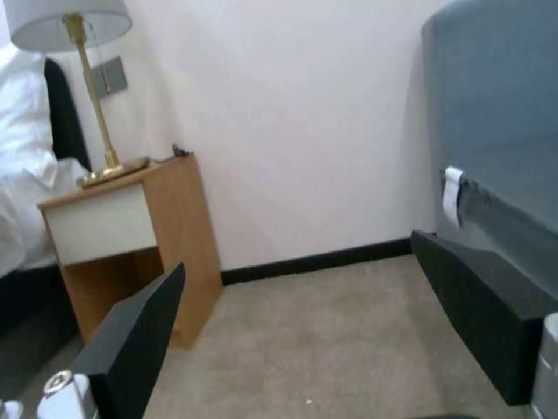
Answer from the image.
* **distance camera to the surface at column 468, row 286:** 3.7 inches.
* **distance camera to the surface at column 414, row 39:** 34.0 inches.
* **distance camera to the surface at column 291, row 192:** 41.1 inches.
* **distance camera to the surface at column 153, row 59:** 41.1 inches.
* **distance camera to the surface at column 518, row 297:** 3.1 inches.
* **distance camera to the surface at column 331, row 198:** 40.1 inches.
